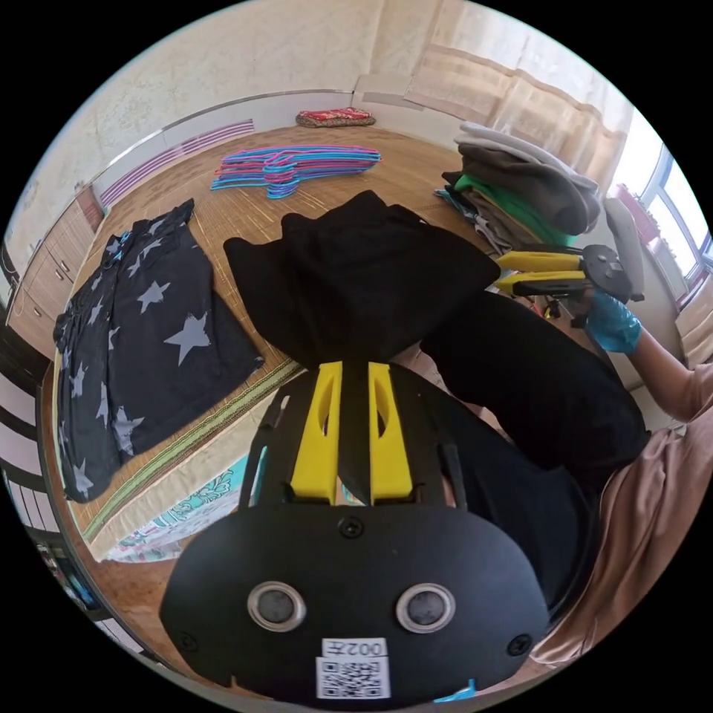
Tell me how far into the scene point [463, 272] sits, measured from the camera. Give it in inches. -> ~8.1 inches
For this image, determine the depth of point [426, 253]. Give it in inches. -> ~8.5 inches
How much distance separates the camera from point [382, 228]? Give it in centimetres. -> ~22.8 centimetres
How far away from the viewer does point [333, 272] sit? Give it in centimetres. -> ~19.8 centimetres
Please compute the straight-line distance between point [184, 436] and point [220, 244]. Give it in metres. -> ~0.280 metres
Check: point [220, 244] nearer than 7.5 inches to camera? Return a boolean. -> false
